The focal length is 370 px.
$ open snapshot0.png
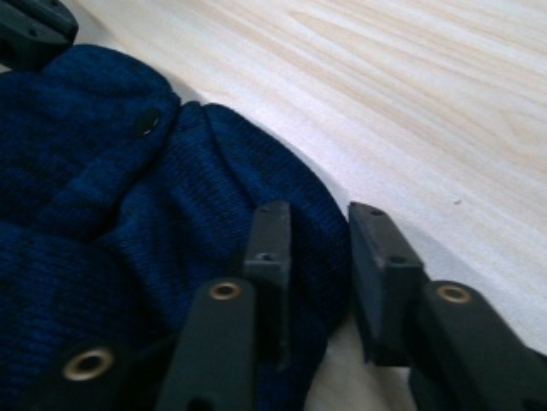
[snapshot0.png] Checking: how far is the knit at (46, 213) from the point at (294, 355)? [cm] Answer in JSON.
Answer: {"value_cm": 7.6}
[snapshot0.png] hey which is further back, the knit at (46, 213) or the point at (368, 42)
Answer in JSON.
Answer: {"value": "point at (368, 42)"}
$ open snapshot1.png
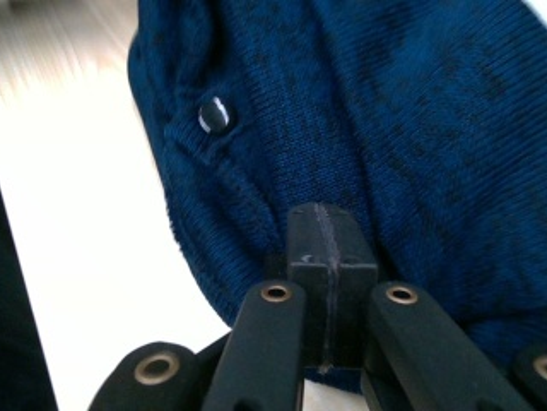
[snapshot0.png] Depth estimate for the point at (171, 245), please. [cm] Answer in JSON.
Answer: {"value_cm": 9.4}
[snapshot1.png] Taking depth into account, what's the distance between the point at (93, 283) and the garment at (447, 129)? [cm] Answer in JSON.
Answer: {"value_cm": 14.0}
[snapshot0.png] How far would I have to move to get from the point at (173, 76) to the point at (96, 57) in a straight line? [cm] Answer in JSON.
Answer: {"value_cm": 3.0}
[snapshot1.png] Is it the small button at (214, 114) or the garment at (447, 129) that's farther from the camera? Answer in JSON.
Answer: {"value": "small button"}
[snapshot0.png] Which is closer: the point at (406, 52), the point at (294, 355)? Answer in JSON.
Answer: {"value": "point at (294, 355)"}
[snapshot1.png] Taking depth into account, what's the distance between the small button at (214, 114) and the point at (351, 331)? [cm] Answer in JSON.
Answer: {"value_cm": 10.4}
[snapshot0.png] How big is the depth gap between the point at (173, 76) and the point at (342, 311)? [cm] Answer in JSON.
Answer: {"value_cm": 6.9}
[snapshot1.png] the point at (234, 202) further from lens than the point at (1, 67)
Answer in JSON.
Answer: {"value": false}
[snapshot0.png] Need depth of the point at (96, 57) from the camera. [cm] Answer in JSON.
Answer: {"value_cm": 14.0}
